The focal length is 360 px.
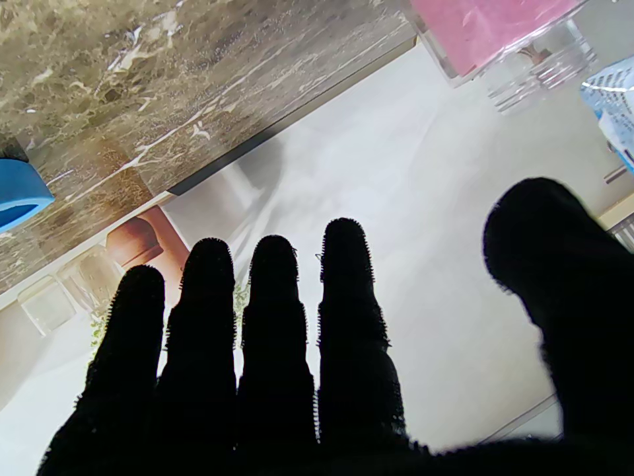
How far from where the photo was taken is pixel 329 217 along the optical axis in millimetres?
627

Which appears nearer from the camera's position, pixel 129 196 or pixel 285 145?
pixel 129 196

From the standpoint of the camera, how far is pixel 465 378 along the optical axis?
65.6 cm

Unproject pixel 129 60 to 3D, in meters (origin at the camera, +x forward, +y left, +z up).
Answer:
(0.177, 0.097, 0.092)

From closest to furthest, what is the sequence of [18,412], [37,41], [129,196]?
[37,41] < [129,196] < [18,412]

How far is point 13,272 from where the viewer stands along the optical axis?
0.369 meters

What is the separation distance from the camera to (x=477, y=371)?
0.658 metres

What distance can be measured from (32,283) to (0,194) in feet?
1.352

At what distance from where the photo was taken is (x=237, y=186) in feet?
1.946

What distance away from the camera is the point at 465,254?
0.658 m

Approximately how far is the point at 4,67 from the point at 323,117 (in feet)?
1.724

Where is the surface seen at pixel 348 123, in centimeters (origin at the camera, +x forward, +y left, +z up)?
(62.8, -5.2, 19.6)

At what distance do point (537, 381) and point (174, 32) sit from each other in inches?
29.71

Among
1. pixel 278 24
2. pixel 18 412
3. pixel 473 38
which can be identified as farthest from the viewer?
pixel 18 412

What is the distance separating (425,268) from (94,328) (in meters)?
0.561

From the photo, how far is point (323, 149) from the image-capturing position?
2.039ft

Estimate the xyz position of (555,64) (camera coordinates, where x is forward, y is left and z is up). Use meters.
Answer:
(0.187, -0.115, 0.084)

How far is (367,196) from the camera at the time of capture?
63.7cm

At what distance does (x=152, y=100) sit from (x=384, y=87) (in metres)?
0.496

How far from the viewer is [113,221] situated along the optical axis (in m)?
0.441

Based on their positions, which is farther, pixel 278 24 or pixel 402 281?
pixel 402 281

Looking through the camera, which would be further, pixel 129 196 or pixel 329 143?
pixel 329 143

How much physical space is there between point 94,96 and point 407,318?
0.579 m
